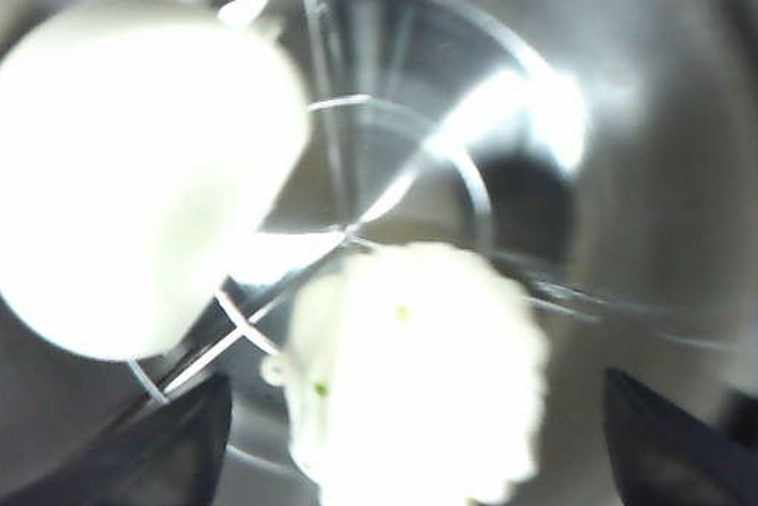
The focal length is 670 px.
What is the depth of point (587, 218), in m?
0.20
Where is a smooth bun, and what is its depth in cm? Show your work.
Pixel: (129, 175)
Edges: (16, 313), (214, 16)
Apparent span = √((214 − 16)² + (313 − 16)²) = 357 px
True span ≈ 6.6 cm
Distance from the camera = focal length × true span ÷ apparent span = 670 × 6.6 ÷ 357 = 12.4 cm
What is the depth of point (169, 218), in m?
0.12
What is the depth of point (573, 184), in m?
0.20
